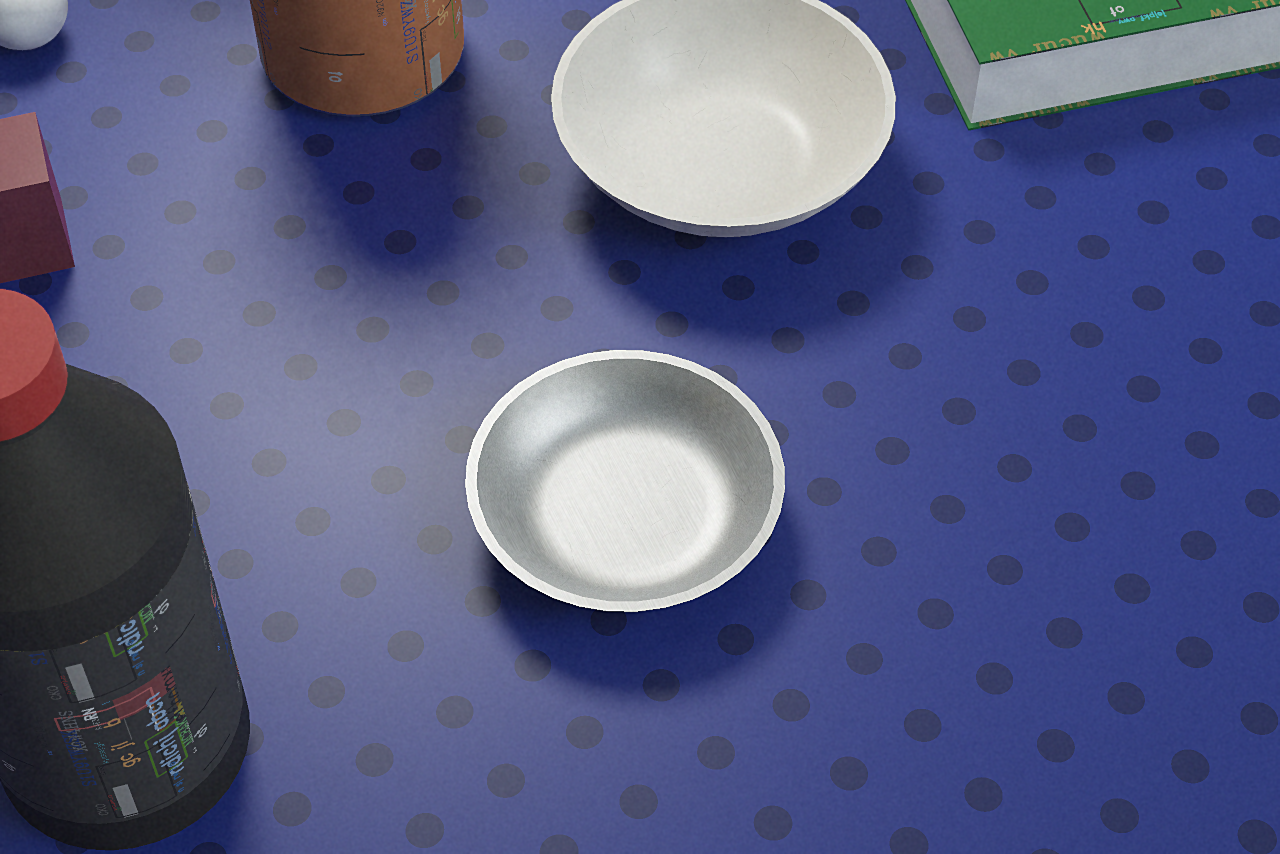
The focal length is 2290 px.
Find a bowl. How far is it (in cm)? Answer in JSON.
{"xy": [625, 480], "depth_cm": 64.0}
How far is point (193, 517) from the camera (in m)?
0.52
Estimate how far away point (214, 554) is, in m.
0.63
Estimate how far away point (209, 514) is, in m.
0.64
